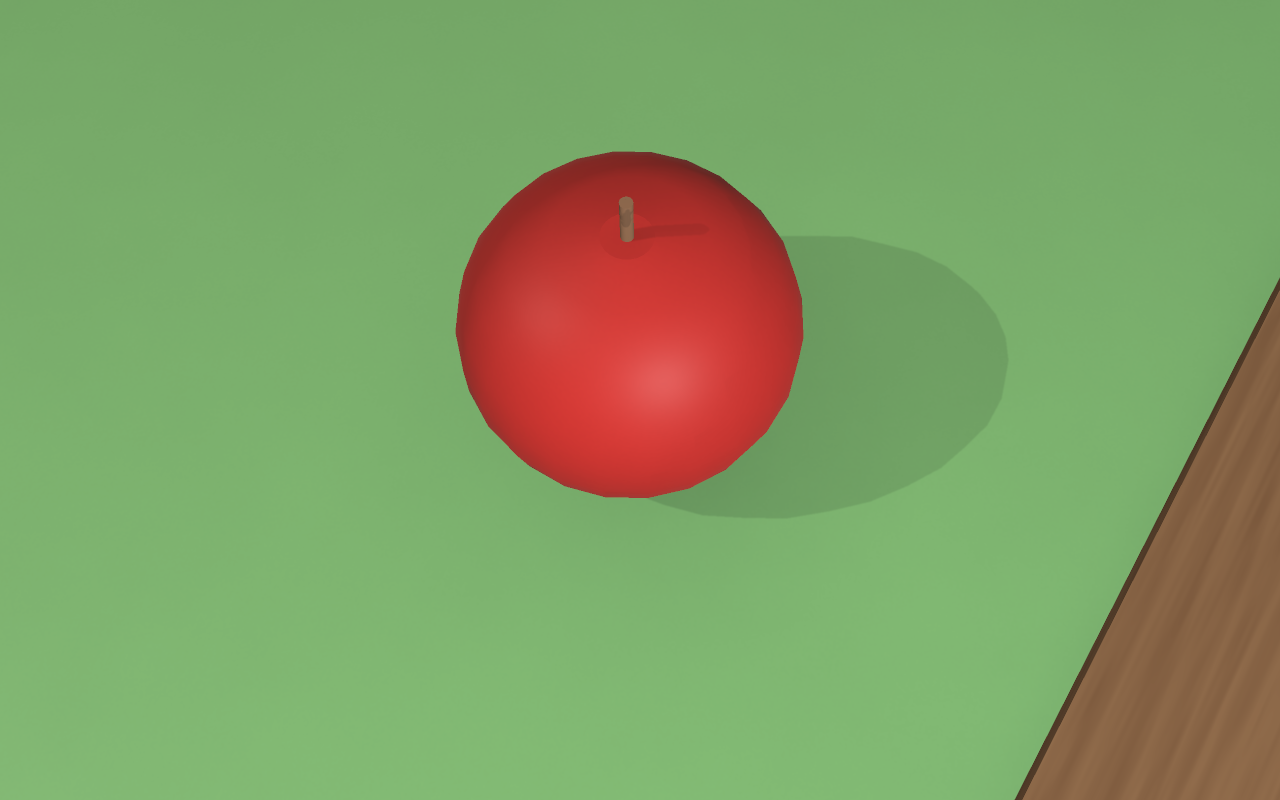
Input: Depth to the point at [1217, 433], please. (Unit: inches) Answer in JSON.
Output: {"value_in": 10.4}
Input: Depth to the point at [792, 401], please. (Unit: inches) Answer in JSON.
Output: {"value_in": 10.9}
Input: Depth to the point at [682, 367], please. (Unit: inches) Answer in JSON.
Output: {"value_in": 8.6}
